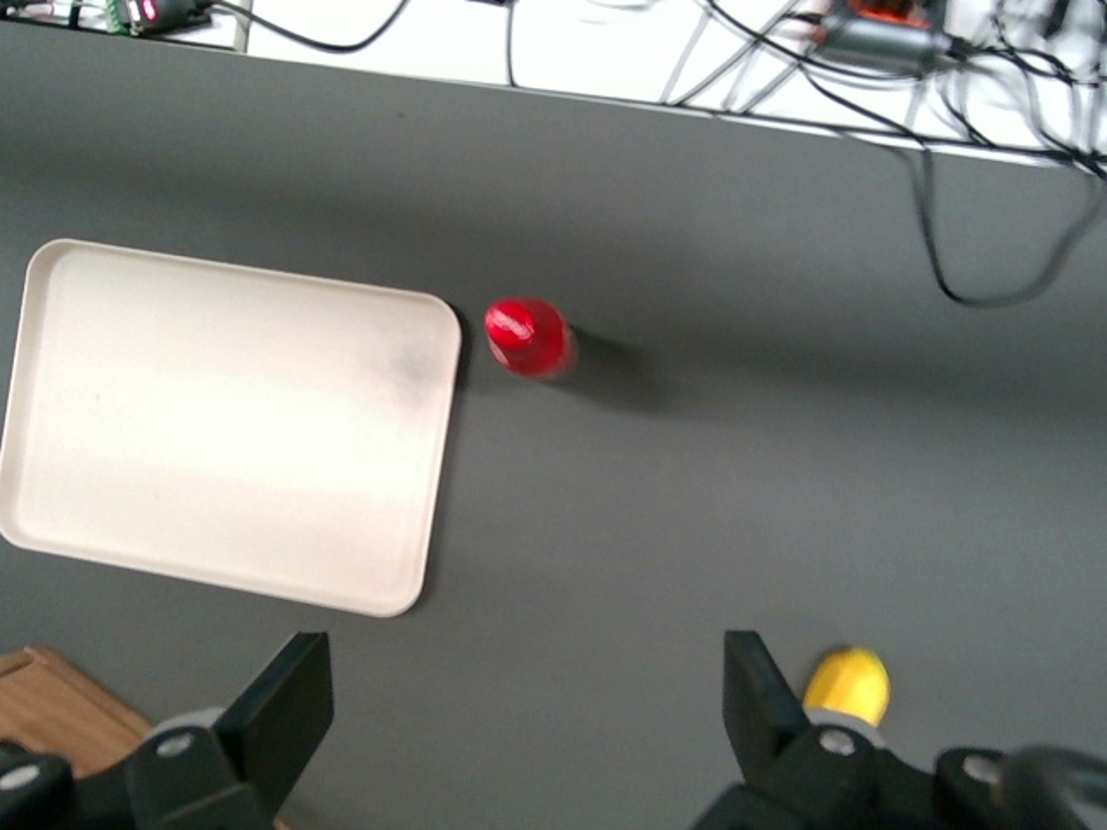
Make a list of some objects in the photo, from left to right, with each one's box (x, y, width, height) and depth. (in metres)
1. beige rectangular tray: [0, 240, 460, 376]; 0.563 m
2. brown wooden box: [0, 647, 150, 131]; 0.534 m
3. red bottle: [484, 297, 92, 83]; 0.372 m
4. yellow object: [803, 648, 88, 80]; 0.505 m

